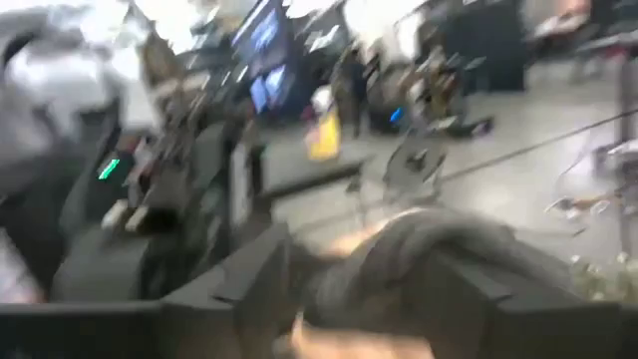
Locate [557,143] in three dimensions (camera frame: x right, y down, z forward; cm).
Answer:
(247.4, -39.6, 328.1)

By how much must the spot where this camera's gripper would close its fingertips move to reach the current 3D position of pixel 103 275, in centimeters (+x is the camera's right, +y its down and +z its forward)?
(-10.8, 2.4, 3.6)

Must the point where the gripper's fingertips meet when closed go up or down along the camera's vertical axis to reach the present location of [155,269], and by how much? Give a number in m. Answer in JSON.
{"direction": "down", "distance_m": 0.024}

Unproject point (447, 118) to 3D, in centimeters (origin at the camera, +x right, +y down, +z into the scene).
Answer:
(182.3, -88.8, 449.9)

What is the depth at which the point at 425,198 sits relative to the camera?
2.904 meters

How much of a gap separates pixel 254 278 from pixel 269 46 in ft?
3.572

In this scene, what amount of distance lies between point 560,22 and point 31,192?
231.17 inches

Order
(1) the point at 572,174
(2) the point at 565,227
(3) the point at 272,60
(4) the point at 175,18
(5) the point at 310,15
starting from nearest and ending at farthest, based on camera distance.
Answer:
(3) the point at 272,60
(2) the point at 565,227
(1) the point at 572,174
(4) the point at 175,18
(5) the point at 310,15

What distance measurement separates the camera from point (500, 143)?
3636 mm

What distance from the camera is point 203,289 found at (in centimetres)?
6.2

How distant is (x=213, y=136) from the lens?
19.5 centimetres

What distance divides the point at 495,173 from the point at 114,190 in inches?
134.13

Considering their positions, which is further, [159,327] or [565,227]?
[565,227]

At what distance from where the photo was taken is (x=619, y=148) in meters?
2.547

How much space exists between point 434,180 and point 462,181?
0.833ft

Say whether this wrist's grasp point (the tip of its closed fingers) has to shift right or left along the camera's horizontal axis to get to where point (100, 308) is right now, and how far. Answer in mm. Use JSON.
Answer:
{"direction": "left", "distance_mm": 34}

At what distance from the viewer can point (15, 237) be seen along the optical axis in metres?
0.480

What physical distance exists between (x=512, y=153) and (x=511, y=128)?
832mm

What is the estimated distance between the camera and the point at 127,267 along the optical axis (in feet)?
0.478

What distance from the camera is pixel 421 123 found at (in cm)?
447.6

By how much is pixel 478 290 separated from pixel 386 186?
310.4cm

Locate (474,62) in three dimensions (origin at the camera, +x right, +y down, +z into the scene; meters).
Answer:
(2.317, -1.758, 4.723)

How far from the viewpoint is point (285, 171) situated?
42.90 inches

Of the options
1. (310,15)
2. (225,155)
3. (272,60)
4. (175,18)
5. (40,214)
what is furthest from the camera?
(310,15)

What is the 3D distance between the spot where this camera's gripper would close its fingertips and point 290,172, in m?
0.962

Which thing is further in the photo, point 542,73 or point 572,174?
point 542,73

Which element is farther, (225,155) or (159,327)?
(225,155)
